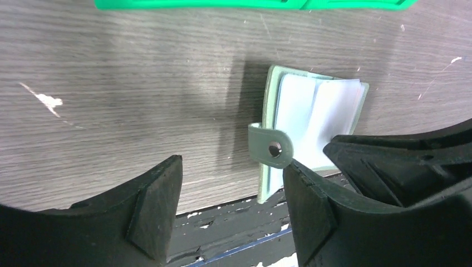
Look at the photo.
Input: Give the straight-line distance between the snap strap @ (x=271, y=147) and the tool tip. Answer in centimeters.
Output: 3
